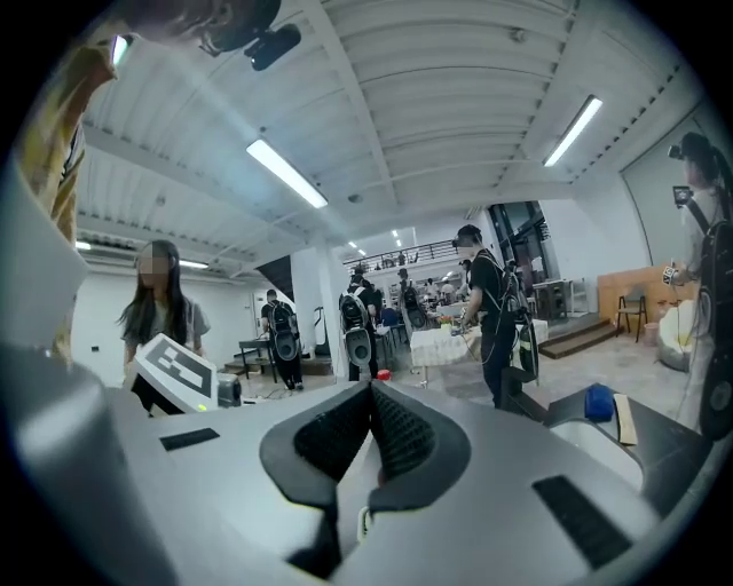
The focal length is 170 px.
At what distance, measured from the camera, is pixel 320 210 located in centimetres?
272.3

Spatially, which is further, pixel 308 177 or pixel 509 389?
pixel 308 177

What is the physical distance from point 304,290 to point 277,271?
3.710 ft

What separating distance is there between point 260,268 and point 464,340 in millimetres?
4826

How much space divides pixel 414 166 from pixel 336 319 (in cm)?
291.8

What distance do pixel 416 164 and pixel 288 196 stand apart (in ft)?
6.124

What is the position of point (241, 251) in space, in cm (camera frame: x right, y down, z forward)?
(-300.9, -101.7, 341.8)

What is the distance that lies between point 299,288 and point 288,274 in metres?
0.762

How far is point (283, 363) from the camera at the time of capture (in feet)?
9.029

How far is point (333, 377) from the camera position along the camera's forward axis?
324.4cm

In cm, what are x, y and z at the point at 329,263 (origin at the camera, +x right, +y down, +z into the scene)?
(-82.7, -62.2, 337.6)

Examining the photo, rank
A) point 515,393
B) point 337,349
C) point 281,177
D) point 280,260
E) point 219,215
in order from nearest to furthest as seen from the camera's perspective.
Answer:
point 515,393 → point 281,177 → point 219,215 → point 337,349 → point 280,260

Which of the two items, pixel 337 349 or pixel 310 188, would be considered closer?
pixel 310 188

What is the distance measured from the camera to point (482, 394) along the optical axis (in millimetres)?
1739

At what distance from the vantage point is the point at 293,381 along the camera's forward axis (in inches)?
111.65

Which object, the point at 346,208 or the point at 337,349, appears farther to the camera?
the point at 337,349

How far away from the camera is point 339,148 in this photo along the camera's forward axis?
1582 millimetres

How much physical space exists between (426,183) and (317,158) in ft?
5.514

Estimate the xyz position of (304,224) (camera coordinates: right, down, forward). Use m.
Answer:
(-1.290, -1.359, 3.103)

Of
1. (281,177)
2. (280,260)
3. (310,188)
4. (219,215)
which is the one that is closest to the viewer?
(281,177)

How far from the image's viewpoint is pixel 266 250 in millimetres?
3651

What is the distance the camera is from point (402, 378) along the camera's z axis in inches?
103.64

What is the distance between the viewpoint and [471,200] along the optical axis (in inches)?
103.37
